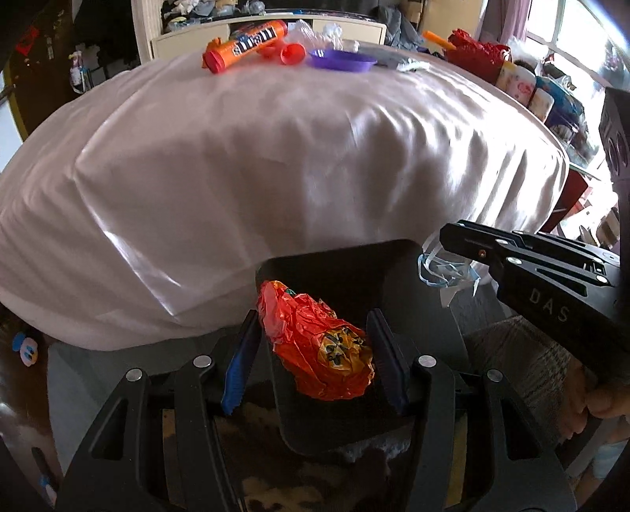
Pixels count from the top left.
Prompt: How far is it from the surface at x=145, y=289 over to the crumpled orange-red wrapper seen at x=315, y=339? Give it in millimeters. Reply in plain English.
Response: Somewhere around 192 millimetres.

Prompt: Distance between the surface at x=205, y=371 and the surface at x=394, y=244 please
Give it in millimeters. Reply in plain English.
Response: It comes to 238 millimetres.

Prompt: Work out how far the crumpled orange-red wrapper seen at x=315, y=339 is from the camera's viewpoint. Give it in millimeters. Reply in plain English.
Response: 87 millimetres, roughly.

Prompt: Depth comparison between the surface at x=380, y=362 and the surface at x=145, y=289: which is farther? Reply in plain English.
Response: The surface at x=145, y=289 sits farther back.

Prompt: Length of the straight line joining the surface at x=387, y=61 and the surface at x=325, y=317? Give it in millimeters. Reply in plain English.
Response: Somewhere around 293 millimetres.

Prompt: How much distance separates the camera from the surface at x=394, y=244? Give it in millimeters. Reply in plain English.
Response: Depth: 263 millimetres.

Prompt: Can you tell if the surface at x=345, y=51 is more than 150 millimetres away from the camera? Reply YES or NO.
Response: YES.

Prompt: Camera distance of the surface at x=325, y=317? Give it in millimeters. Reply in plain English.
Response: I'd say 101 millimetres.

